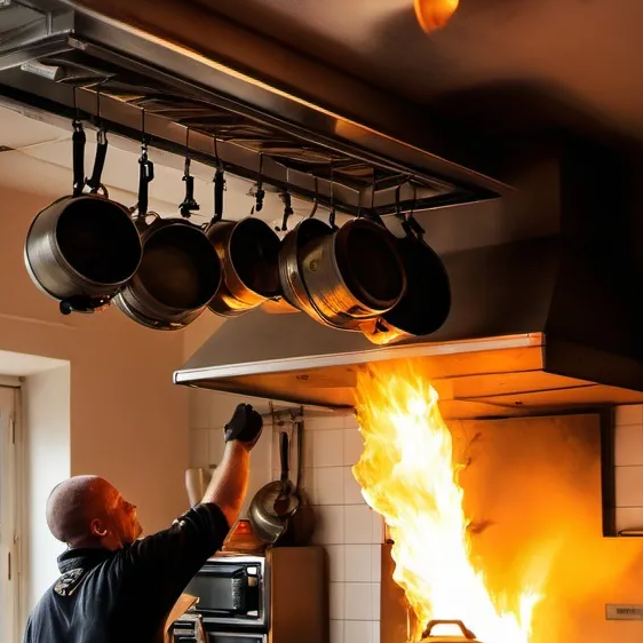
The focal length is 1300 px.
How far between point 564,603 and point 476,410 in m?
0.67

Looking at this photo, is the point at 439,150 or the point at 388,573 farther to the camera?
the point at 388,573

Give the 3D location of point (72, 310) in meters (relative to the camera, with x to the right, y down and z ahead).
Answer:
(-0.48, -0.02, 2.52)

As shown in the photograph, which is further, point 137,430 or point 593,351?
point 137,430

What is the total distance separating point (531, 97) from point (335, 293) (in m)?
0.86

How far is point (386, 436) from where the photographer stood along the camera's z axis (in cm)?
397

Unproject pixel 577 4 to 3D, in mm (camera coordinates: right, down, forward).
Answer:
(532, -660, 2743)

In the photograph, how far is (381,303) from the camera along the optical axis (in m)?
2.96

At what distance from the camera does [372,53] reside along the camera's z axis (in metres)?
2.99

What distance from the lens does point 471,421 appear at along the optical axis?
13.9ft

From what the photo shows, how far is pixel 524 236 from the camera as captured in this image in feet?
11.6

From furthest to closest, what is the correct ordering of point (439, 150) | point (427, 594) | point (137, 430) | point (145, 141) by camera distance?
point (137, 430) → point (427, 594) → point (439, 150) → point (145, 141)

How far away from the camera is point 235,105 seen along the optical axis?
265 cm

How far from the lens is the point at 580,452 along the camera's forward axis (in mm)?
3958

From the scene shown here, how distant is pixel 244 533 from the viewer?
4516 millimetres

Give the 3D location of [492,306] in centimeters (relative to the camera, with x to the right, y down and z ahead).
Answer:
(44, -4, 335)

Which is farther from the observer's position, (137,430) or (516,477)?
(137,430)

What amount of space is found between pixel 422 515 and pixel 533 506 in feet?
1.13

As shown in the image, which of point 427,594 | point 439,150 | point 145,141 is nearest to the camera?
point 145,141

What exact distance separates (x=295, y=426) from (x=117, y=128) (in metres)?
2.02

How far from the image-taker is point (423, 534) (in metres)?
4.00

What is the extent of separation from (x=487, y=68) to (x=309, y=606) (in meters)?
2.10

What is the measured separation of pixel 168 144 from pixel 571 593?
1881 mm
